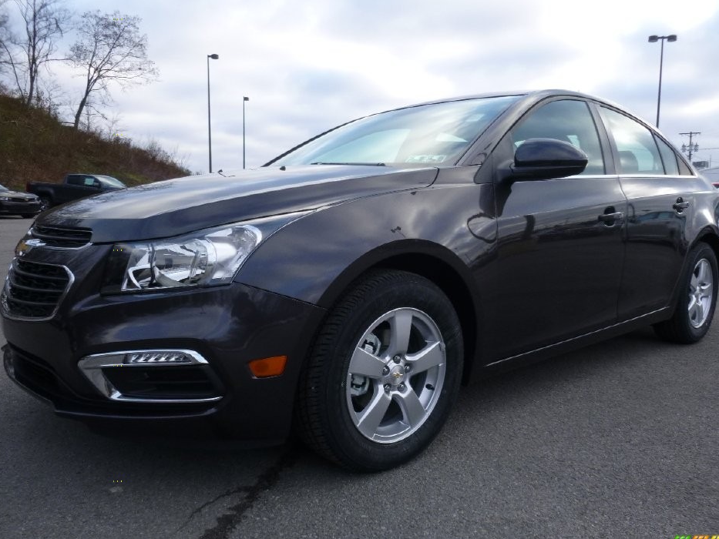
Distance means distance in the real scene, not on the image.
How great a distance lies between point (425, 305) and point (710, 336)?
10.7ft

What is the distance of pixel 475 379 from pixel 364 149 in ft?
4.35

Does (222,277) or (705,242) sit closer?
(222,277)

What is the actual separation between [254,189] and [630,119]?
2.72 meters

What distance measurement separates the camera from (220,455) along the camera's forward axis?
254cm

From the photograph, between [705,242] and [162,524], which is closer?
[162,524]

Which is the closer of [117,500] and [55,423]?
[117,500]

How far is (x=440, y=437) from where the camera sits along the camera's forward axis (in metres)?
2.71

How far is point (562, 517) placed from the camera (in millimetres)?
2082

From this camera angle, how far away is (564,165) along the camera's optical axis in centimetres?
275

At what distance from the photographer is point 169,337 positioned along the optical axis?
1954 mm

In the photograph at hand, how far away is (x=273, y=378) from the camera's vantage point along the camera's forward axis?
6.77 ft

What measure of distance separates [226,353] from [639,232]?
2.53 meters

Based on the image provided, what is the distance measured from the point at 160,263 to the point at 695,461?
2.16 metres

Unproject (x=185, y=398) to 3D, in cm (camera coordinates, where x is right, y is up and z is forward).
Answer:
(-55, -41, 201)

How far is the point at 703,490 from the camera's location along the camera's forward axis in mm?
2295

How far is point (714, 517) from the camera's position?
211 centimetres

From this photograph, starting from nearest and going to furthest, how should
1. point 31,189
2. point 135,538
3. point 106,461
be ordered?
point 135,538, point 106,461, point 31,189

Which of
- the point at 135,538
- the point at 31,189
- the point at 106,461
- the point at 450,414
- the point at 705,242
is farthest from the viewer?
the point at 31,189

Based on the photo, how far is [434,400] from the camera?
2.53m

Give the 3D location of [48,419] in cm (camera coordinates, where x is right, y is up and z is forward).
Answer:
(-138, -67, 283)

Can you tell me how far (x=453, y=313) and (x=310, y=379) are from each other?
0.70m

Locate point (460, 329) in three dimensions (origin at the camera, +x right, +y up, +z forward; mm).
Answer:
(407, -241, 2589)
